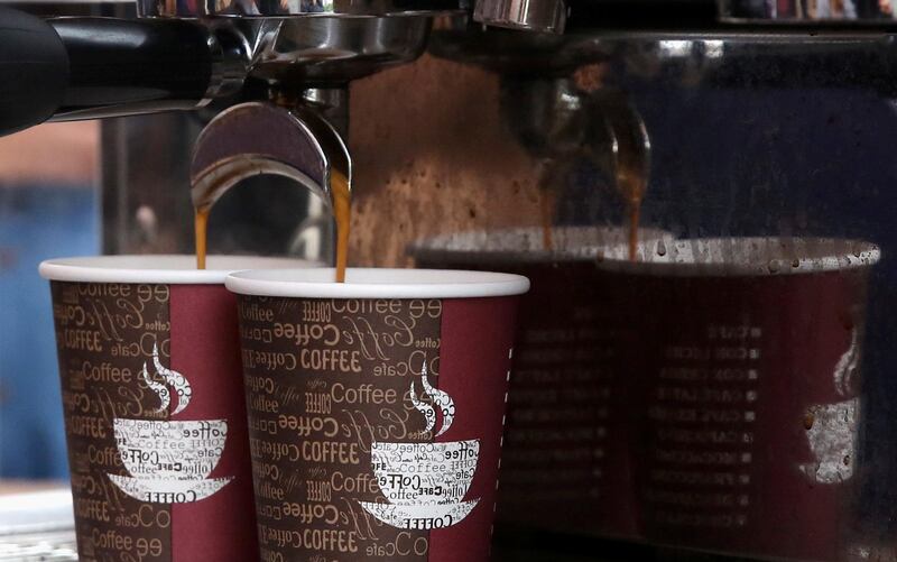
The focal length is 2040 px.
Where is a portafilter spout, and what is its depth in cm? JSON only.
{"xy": [274, 156], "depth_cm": 57.2}
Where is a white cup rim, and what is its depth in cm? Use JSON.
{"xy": [376, 283], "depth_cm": 56.3}
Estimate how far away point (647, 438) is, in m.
0.591
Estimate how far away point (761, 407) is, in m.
0.562
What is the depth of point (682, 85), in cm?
57.7
